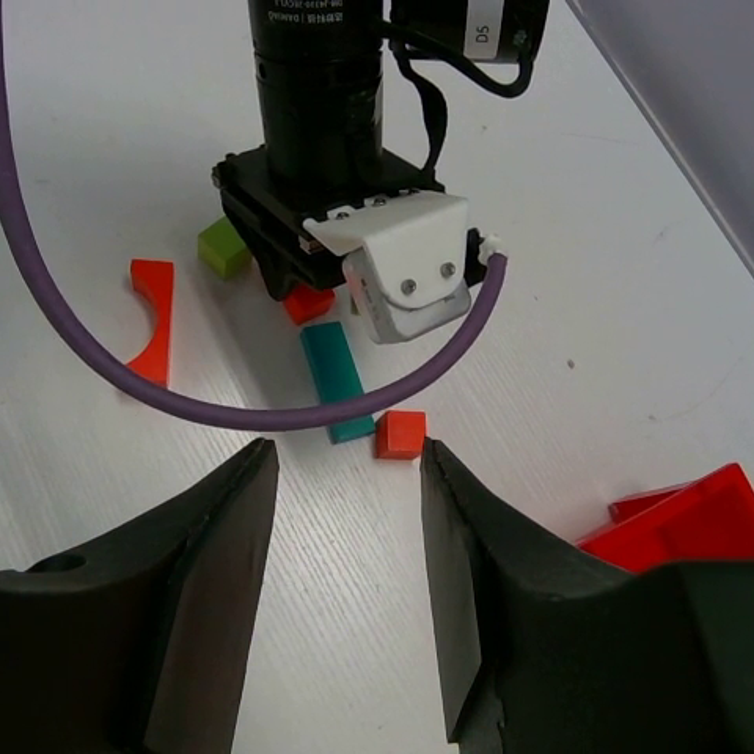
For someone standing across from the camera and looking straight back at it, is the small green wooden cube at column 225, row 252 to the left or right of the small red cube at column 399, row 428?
right
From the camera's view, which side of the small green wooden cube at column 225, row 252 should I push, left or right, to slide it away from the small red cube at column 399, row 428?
right
